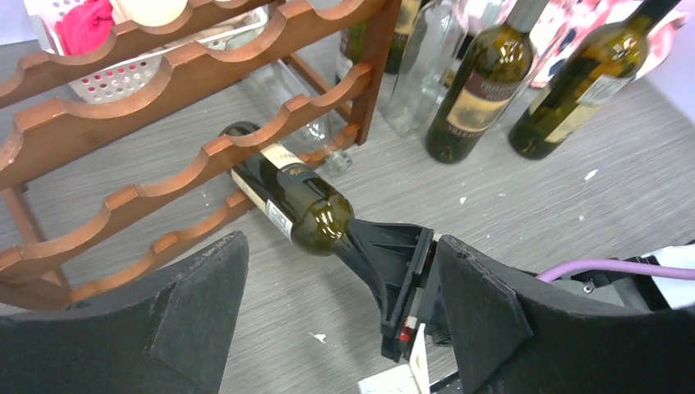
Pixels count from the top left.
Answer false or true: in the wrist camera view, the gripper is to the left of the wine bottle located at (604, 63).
True.
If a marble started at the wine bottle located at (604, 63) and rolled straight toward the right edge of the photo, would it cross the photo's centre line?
No.
